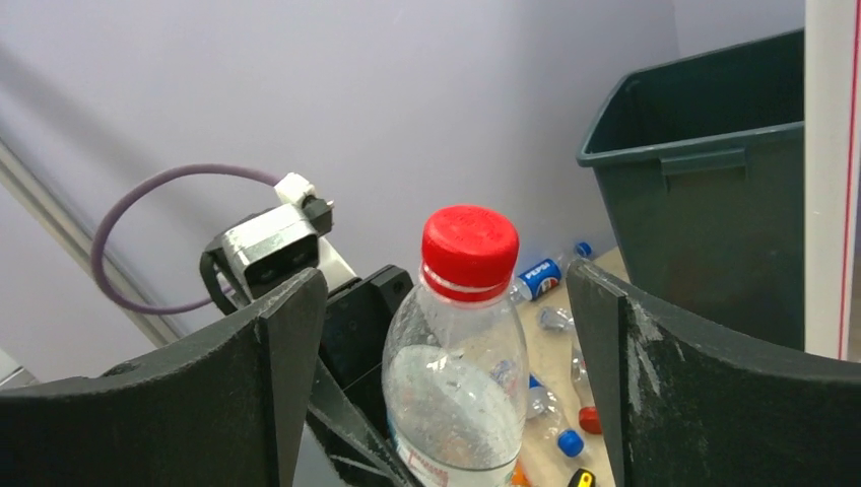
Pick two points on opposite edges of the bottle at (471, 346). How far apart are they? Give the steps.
Actual span ≈ 5.6 cm
Edges: (385, 346), (525, 346)
Span in the image = 525 - 385 = 140 px
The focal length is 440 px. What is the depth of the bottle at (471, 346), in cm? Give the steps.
Depth = focal length × actual span / span in the image = 440 × 5.6 / 140 = 17.6 cm
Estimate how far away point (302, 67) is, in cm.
64.2
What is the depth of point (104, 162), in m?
0.588
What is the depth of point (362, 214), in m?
0.727
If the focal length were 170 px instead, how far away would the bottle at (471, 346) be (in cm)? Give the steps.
Depth = focal length × actual span / span in the image = 170 × 5.6 / 140 = 6.8 cm
